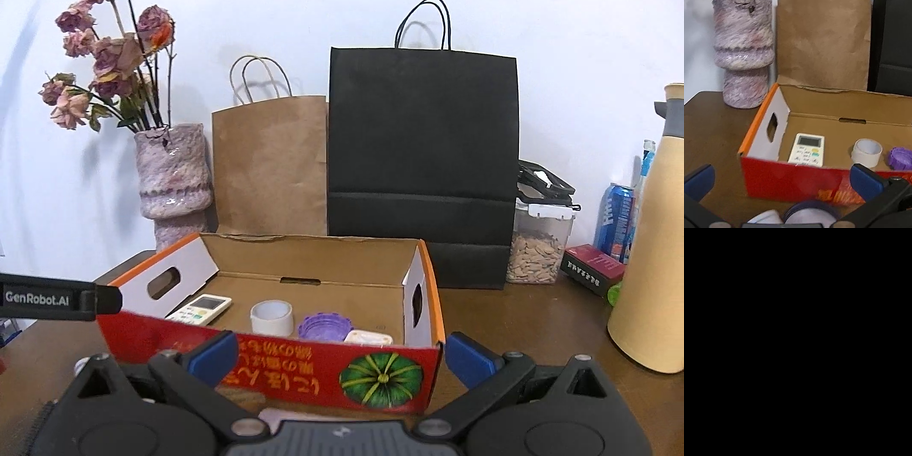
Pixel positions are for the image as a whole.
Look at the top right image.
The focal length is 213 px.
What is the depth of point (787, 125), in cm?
41.5
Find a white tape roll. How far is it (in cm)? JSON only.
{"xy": [866, 152], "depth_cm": 32.1}
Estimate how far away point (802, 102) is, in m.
0.43
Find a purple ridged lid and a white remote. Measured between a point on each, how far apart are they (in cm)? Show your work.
Purple ridged lid: at (904, 158), depth ~ 29.3 cm
White remote: at (807, 149), depth ~ 32.0 cm
Gap in the image plane ~ 15.6 cm
Depth gap = 32.0 - 29.3 = 2.7 cm
Total distance = sqrt(gap in the image plane**2 + depth gap**2) = sqrt(15.6**2 + 2.7**2) = 15.8 cm
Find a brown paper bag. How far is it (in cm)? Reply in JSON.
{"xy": [823, 37], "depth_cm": 42.4}
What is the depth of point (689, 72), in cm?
57.9
